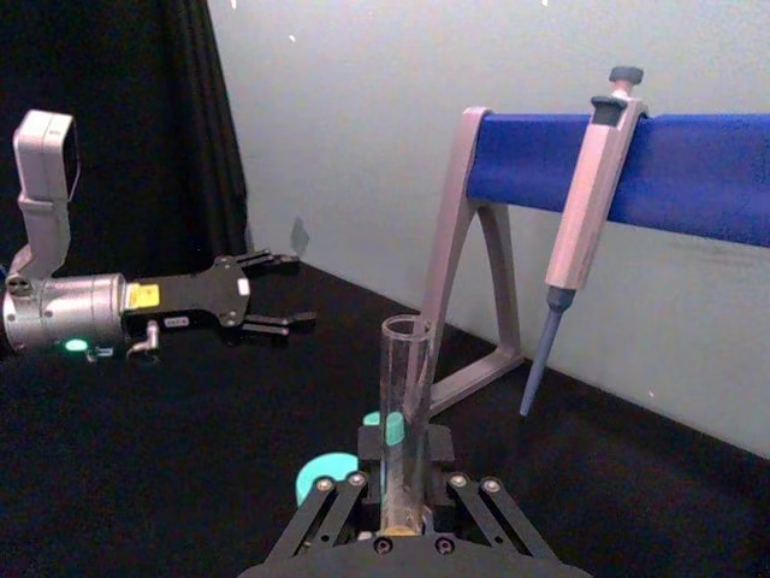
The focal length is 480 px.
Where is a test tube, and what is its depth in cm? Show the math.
Location: (407, 364)
Edges: (380, 424), (426, 424)
Size in pixels = 426 - 380 = 46 px
Actual size ≈ 1.3 cm
Depth = focal length * actual size / size in pixels = 480 * 1.3 / 46 = 13.6 cm
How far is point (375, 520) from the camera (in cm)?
13.3
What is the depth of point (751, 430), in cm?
39.1
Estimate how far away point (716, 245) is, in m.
0.374
